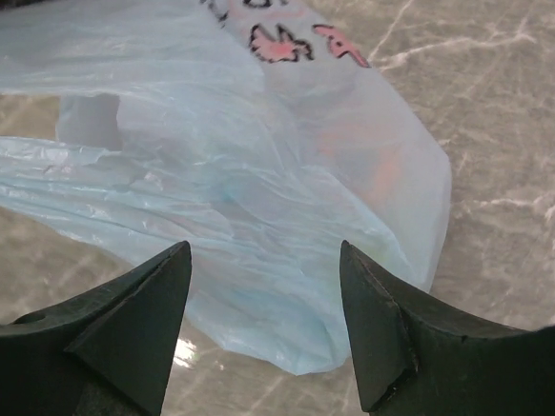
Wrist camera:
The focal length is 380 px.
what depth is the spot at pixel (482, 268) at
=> 0.351 metres
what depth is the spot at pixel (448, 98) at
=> 0.391 metres
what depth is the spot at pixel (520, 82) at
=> 0.394 metres
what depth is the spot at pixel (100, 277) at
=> 0.355 metres
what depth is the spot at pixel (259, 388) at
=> 0.331 metres
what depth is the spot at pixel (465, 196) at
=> 0.367 metres
